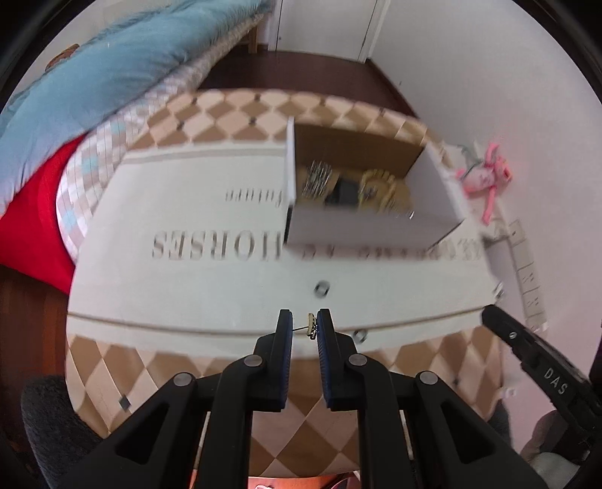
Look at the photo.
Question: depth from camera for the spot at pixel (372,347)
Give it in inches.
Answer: 8.0 in

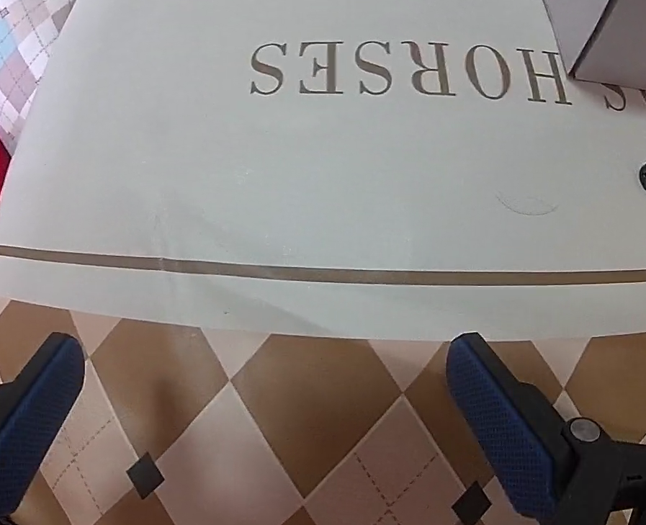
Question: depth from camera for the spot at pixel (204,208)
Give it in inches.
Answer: 6.5 in

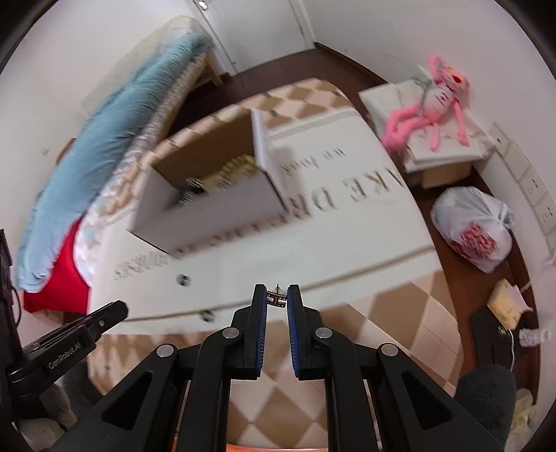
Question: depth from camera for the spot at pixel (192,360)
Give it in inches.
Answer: 2.6 in

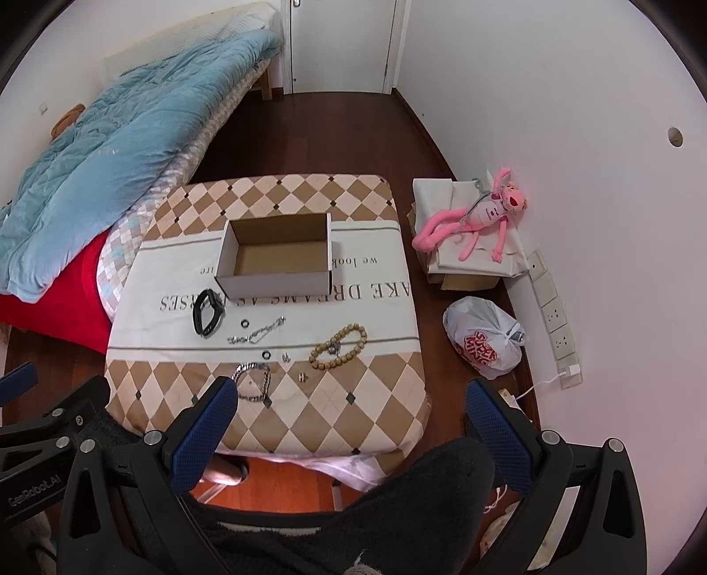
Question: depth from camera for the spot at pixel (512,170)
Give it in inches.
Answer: 30.1 in

